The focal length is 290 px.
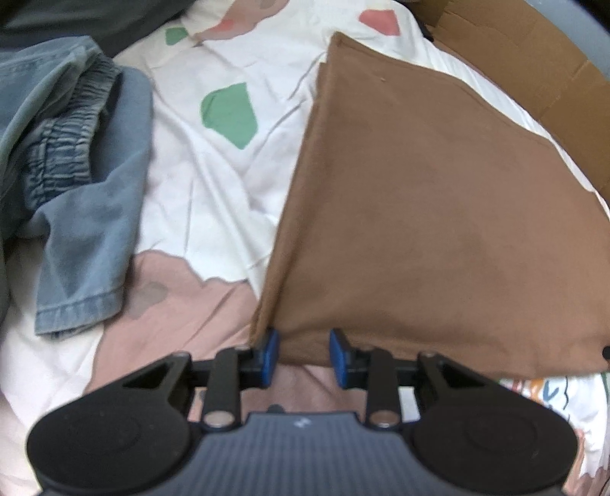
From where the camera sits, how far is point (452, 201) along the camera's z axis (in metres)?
0.212

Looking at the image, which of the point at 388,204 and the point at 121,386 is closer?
the point at 121,386

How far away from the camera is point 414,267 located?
0.189m

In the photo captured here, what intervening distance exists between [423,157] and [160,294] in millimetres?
235

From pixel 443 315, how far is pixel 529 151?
29.9 centimetres

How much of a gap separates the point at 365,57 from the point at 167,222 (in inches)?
10.50

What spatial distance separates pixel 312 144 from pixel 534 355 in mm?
262

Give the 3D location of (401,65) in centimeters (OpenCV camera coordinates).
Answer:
(11.7, -24.2, 25.4)

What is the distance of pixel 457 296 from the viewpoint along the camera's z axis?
0.188 metres

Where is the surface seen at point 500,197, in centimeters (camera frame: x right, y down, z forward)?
(20.0, -7.5, 22.8)

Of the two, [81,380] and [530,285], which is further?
[530,285]

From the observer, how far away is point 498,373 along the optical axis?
0.171 m

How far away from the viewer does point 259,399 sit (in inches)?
5.85

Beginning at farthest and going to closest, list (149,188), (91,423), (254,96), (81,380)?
(254,96) → (149,188) → (81,380) → (91,423)

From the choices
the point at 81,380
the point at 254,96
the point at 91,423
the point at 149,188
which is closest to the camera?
the point at 91,423

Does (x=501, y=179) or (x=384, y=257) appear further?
(x=501, y=179)

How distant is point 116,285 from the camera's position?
6.06 inches

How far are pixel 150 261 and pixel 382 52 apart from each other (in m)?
0.346

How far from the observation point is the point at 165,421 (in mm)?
54

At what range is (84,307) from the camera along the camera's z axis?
0.142 meters

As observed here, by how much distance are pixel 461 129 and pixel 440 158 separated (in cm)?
6.9

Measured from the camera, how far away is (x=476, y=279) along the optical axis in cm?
19.5

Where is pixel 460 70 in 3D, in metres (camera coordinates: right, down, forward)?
(0.246, -0.312, 0.305)
